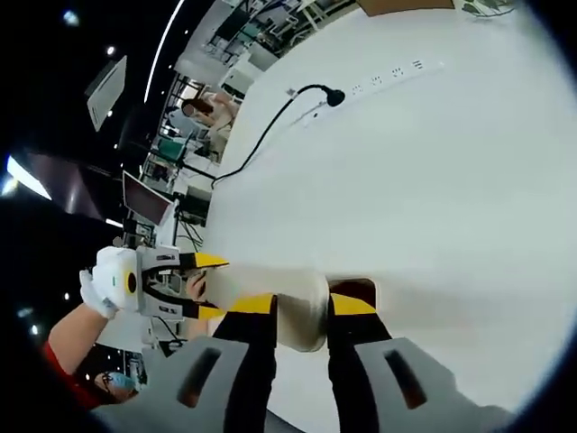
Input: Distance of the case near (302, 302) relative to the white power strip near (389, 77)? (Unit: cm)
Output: ~34.6 cm
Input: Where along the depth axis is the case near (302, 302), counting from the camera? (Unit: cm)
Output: Roughly 10.6 cm.
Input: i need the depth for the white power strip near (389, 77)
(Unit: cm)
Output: It's about 23.8 cm away.
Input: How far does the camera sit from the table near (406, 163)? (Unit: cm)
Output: Looks like 19.4 cm.
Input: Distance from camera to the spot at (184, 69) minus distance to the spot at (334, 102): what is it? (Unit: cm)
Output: Looks like 366.1 cm.
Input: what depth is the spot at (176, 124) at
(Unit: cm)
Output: It's about 306.8 cm away.
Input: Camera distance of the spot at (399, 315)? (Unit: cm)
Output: About 15.1 cm.
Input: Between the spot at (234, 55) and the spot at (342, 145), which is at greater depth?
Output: My answer is the spot at (234, 55).
